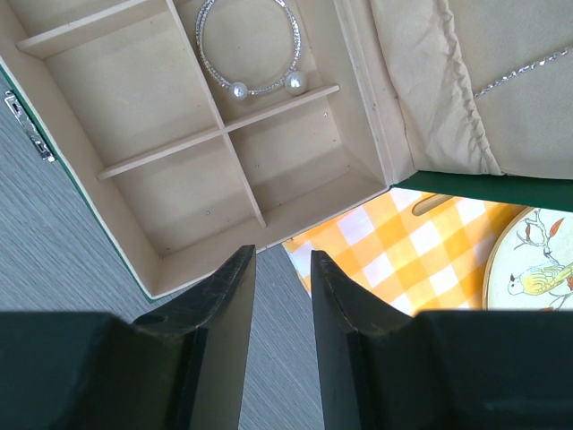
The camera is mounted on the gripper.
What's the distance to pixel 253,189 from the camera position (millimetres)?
About 260 mm.
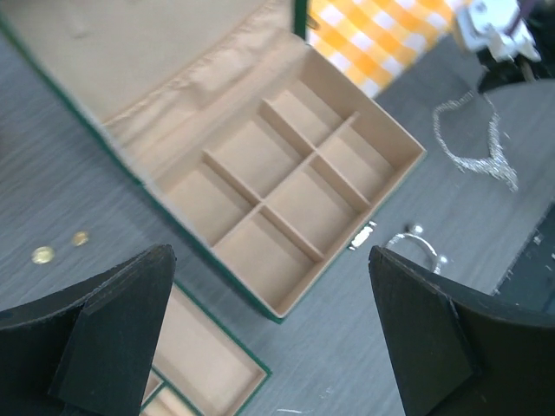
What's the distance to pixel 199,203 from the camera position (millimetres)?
About 351 mm.
